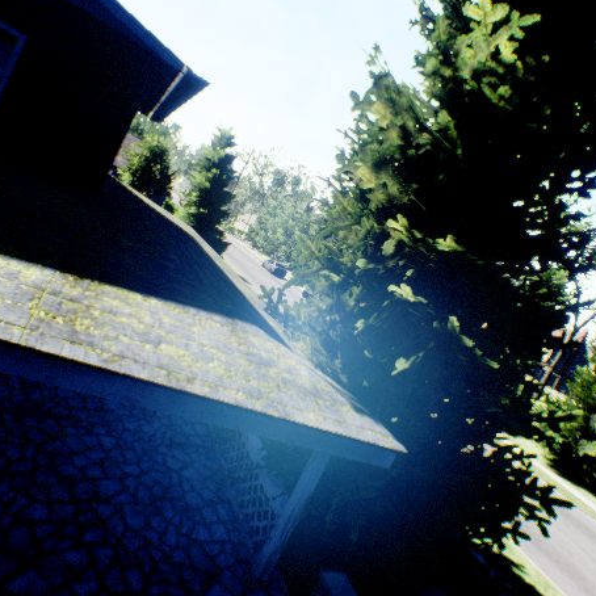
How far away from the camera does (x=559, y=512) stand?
1791 centimetres

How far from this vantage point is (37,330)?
414cm

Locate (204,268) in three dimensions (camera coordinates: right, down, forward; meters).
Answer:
(-2.16, -0.72, 9.54)

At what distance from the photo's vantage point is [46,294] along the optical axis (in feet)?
15.4

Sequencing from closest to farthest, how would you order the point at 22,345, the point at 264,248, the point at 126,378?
the point at 22,345 → the point at 126,378 → the point at 264,248

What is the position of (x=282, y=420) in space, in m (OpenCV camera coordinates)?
(-0.19, 1.49, 5.39)

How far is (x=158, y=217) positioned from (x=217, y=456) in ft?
26.5

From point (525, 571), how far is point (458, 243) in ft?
30.3

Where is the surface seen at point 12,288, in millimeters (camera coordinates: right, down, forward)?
(-3070, -124, 4451)

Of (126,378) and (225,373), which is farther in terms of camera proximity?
(225,373)

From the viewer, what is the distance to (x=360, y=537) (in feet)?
29.3

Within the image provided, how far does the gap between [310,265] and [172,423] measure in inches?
189

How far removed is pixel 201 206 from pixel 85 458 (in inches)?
952

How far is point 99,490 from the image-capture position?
274 inches

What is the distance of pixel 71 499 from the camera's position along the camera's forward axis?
21.4 ft

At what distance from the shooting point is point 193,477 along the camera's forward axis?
8.44 metres

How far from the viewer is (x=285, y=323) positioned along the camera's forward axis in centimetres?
989

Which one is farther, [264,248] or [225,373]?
[264,248]

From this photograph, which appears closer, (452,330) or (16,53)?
(452,330)

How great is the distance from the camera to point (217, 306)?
692 cm

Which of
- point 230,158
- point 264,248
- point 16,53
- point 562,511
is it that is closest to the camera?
point 16,53

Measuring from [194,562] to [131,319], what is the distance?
13.0ft

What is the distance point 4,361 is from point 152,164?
33131mm
